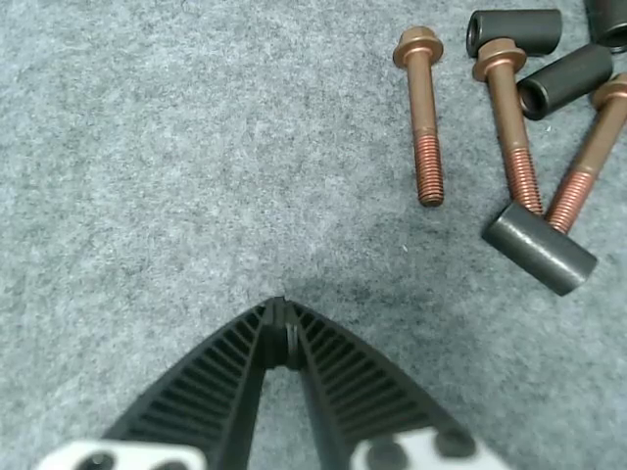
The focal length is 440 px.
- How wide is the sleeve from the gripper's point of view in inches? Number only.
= 0.7
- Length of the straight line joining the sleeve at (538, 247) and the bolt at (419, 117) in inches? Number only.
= 2.6
